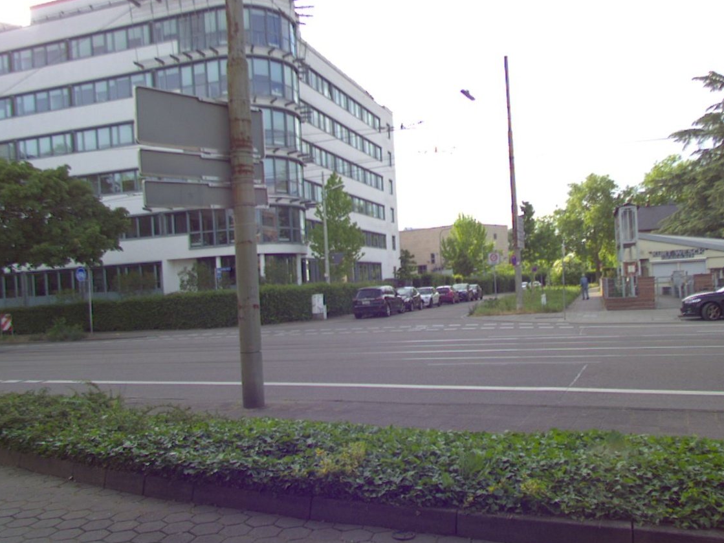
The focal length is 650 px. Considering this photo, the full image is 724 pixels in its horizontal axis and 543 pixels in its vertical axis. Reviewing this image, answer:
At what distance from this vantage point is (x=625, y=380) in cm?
1056

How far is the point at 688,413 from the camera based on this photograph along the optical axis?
752cm

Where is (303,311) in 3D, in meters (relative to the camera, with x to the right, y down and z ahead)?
(-3.04, 2.05, 33.76)

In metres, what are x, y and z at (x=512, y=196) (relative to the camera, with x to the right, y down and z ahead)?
(7.11, -3.46, 30.48)

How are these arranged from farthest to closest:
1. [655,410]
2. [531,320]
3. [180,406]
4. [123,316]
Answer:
[123,316], [531,320], [180,406], [655,410]

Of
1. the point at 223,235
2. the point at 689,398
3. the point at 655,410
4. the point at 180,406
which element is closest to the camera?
the point at 655,410

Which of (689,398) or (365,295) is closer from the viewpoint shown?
(689,398)

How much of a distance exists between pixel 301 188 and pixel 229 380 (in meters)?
32.3

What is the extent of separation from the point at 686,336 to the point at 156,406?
13303 millimetres

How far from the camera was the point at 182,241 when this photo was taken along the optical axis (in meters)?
42.6

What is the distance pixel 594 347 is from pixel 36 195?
26.0 metres

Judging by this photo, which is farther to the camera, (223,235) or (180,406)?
(223,235)

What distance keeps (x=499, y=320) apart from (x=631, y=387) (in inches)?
727

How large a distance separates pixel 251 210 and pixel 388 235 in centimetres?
6259

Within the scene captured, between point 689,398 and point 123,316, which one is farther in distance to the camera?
point 123,316

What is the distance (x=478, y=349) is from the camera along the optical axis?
16312 millimetres

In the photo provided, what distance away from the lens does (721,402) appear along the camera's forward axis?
8467mm

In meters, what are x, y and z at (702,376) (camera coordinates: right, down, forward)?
(5.61, 1.67, 10.39)

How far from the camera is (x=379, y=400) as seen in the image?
10200mm

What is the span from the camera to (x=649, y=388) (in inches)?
379

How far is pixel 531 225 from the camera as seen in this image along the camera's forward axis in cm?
3868

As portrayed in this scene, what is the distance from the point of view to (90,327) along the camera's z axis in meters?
31.5

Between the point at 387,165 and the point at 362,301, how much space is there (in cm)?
4126
